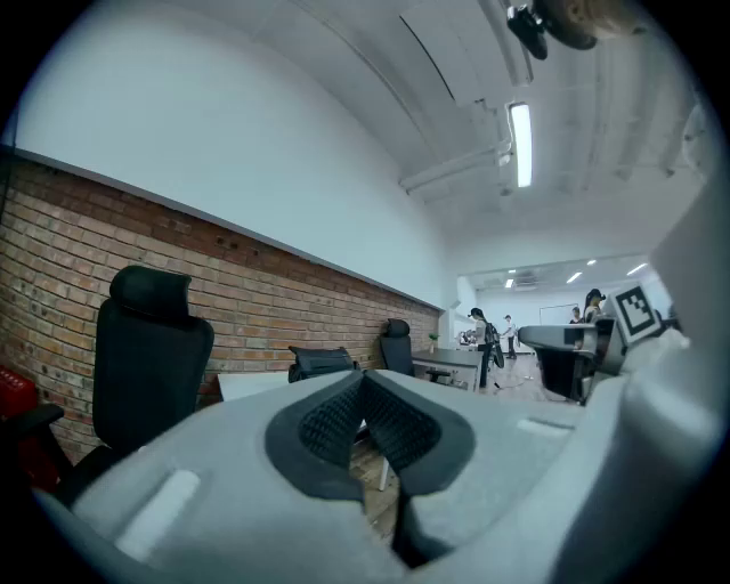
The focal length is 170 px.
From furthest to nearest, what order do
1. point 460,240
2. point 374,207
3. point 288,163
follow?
point 460,240
point 374,207
point 288,163

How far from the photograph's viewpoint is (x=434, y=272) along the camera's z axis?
2446 mm

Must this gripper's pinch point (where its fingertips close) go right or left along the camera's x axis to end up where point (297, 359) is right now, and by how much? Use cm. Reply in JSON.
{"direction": "left", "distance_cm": 26.9}

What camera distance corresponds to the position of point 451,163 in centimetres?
154.3

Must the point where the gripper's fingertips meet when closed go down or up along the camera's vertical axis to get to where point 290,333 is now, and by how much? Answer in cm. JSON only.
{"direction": "down", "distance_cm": 20.3}

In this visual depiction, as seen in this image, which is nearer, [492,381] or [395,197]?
[395,197]

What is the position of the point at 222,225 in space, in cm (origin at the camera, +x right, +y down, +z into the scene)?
(-63.9, -29.1, 62.6)

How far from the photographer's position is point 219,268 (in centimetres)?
67.3

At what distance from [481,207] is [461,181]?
835 millimetres

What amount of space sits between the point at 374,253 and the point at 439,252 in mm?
1910

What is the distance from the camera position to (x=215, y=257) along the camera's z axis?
0.656m

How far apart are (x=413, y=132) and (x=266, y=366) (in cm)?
254.0

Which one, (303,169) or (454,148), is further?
(454,148)

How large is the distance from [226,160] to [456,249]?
3529 millimetres

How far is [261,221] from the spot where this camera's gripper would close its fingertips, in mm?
863

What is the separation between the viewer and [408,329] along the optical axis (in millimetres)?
1704

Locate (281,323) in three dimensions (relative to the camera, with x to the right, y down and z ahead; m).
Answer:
(-0.462, 0.191, 0.898)

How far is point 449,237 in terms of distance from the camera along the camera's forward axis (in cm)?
324.1

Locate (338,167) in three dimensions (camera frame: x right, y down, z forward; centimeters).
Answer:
(-19.3, -91.6, 112.4)

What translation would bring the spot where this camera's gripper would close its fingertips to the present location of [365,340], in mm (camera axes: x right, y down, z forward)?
(6, 382, 1312)

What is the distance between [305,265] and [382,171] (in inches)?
53.63

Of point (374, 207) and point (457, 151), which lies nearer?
point (374, 207)

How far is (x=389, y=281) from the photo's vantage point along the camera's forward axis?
4.932 feet

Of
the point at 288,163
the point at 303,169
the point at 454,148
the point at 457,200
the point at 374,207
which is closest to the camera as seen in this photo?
the point at 288,163

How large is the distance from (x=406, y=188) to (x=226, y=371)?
2473 mm

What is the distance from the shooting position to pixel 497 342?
8.468 ft

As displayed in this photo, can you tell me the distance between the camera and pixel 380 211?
4.895 ft
